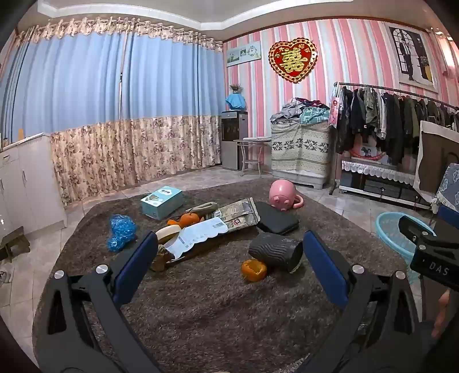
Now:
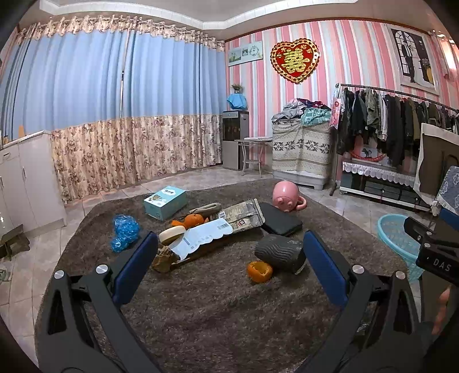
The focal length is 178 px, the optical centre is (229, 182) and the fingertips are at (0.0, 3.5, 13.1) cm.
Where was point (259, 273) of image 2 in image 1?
[253, 272]
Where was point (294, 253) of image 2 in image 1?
[288, 251]
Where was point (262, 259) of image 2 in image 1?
[256, 257]
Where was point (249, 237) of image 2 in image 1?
[244, 236]
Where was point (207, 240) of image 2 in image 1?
[202, 239]
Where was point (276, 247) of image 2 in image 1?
[271, 245]
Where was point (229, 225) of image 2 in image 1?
[225, 223]
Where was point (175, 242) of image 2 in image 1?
[170, 241]
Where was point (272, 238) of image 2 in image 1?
[267, 236]
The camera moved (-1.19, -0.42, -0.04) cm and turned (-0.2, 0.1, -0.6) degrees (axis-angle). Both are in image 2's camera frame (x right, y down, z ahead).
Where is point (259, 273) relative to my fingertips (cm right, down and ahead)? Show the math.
Same point in image 1: (253, 272)
Lens distortion: too large to triangulate
Depth by eye ≈ 24.6 cm
Right of the camera ≈ 4.7 cm
Down from the camera ≈ 14.0 cm
From the fingertips = (right, down, depth) - fingertips = (4.7, 14.0, 24.6) - (0.0, 3.5, 13.1) = (4.7, 10.5, 11.5) cm
Between the fingers? no
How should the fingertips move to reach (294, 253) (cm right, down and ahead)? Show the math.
Same point in image 1: (288, 251)
Lens distortion: too large to triangulate
Depth by eye ≈ 24.4 cm
Right of the camera ≈ 9.9 cm
Down from the camera ≈ 10.8 cm
From the fingertips = (right, down, depth) - fingertips = (9.9, 10.8, 24.4) - (0.0, 3.5, 13.1) = (9.9, 7.3, 11.3) cm
Between the fingers? no
